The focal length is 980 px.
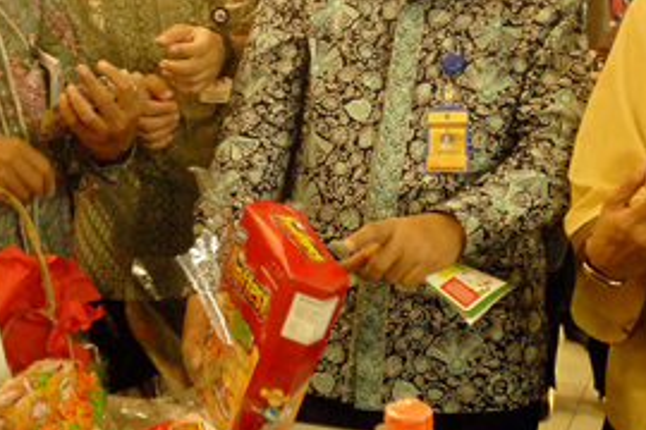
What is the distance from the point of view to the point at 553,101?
1.75m

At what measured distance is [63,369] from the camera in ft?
4.18

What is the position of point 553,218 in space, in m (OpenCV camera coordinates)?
(0.39, 0.00, 1.73)

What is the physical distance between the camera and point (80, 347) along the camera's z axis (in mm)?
1350

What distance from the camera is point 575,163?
1.66m

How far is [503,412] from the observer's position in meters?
1.87

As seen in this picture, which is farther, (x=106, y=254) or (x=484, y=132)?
(x=106, y=254)

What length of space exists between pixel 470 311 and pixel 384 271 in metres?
0.19

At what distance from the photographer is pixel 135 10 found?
217 cm

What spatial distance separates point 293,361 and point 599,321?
2.01 feet

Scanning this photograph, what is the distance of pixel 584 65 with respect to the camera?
5.86 feet

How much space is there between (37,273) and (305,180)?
2.00 ft

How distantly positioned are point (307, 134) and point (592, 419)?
9.18 feet

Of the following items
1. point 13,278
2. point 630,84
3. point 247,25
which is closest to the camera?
point 13,278

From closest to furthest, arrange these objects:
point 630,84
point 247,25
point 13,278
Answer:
point 13,278 → point 630,84 → point 247,25

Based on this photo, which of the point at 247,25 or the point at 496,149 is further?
the point at 247,25

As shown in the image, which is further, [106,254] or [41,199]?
[106,254]

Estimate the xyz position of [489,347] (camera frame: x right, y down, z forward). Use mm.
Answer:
(298, 239, 1831)

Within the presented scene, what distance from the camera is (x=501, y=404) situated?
6.05ft

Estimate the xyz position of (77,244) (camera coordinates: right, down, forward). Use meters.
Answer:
(-0.58, 0.07, 2.26)

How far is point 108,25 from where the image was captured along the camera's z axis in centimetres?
215

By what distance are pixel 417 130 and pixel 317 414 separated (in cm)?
60

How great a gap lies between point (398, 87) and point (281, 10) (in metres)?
0.28
